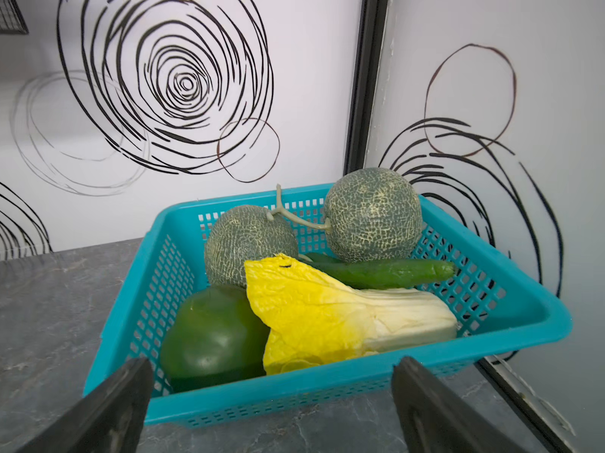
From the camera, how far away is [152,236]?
280mm

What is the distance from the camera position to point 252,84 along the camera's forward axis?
1.430 ft

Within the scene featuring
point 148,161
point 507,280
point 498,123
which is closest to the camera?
point 507,280

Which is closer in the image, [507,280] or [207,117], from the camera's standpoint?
[507,280]

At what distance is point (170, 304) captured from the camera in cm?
26.7

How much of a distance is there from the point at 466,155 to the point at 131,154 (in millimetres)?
508

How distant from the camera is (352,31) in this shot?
1.478 feet

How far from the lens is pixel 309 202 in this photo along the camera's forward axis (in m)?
0.385

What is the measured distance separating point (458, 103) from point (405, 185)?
124mm

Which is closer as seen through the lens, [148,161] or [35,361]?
[35,361]

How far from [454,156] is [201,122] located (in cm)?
39.2

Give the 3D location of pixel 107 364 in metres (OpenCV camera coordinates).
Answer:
(-0.136, 0.090, 0.161)

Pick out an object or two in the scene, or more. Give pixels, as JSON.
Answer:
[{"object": "teal basket", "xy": [348, 396]}]

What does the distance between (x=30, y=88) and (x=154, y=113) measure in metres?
0.174

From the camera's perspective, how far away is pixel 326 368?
16.8 centimetres

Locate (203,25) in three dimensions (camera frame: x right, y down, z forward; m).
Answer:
(-0.154, -0.291, 0.375)

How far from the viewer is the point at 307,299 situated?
0.721 ft

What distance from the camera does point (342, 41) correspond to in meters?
0.452
